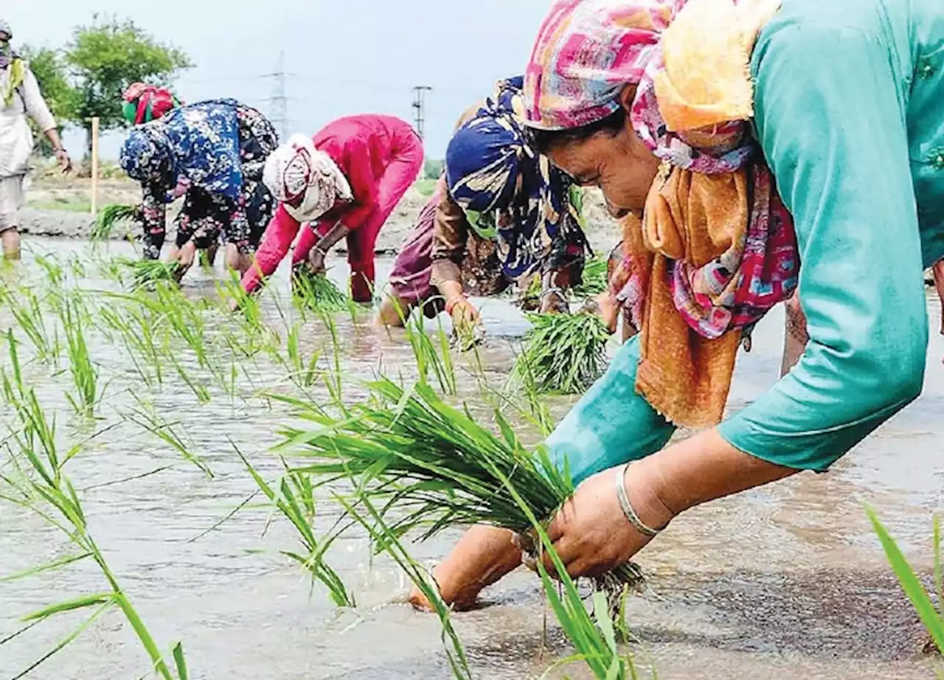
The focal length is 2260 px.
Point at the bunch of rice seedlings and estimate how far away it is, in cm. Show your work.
Pixel: (431, 464)
Opposite edges: (279, 399), (638, 571)
Size in the image = √((638 - 279)² + (571 - 399)²) = 398 px
Real size ≈ 36.8 cm
Distance from the camera = focal length × real size / size in the image = 2260 × 36.8 / 398 = 209.0 cm
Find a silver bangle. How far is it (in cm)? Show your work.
Pixel: (629, 507)
Opposite edges: (616, 470), (647, 535)
Size in the image = √((647 - 616)² + (535 - 470)²) = 72 px
Real size ≈ 6.4 cm
Distance from the camera = focal length × real size / size in the image = 2260 × 6.4 / 72 = 200.9 cm
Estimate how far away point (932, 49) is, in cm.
199.0
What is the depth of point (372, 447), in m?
2.055
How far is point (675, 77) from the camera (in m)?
1.973
